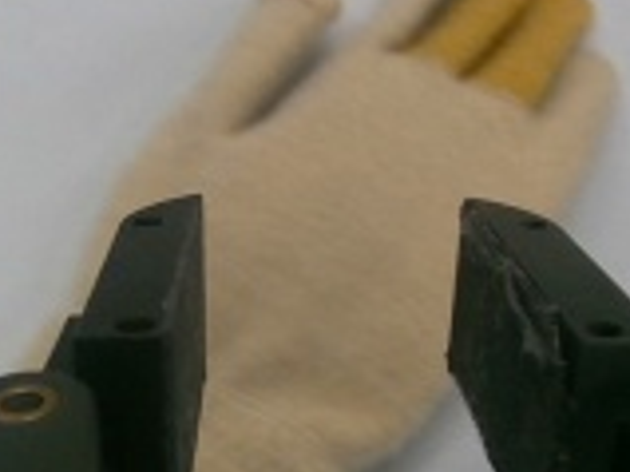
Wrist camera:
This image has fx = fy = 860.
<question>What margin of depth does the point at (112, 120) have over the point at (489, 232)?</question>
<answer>Looks like 0.116 metres.</answer>
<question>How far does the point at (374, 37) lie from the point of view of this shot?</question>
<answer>I'd estimate 0.216 metres.</answer>
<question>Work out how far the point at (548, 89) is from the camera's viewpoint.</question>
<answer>The depth is 0.219 metres.</answer>
